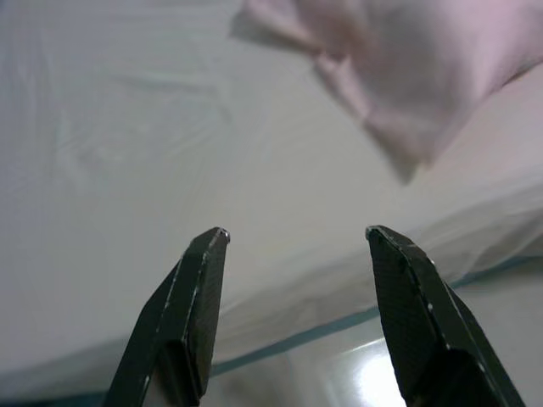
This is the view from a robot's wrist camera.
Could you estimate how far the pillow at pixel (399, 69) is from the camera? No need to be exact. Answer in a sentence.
The camera is 16 inches from the pillow at pixel (399, 69).
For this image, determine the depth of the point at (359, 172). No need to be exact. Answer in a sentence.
That's 17 inches.
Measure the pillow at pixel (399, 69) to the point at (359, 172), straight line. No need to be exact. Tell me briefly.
About 5 inches, straight-line.
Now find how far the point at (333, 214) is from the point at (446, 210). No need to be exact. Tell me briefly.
5 inches or so.
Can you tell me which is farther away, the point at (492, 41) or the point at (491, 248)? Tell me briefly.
Farther: the point at (491, 248)
